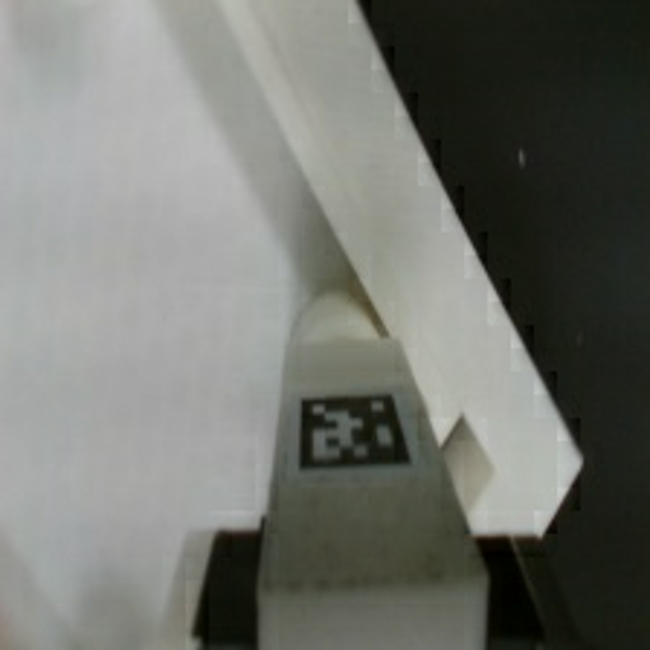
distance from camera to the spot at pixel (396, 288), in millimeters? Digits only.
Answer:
130
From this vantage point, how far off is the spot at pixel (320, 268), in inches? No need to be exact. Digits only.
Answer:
6
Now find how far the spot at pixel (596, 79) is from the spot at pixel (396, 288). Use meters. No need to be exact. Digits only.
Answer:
0.08
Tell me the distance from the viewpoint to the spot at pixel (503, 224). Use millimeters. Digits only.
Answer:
158
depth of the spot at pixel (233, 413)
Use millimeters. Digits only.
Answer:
157
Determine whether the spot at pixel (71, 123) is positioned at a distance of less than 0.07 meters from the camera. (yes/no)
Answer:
no
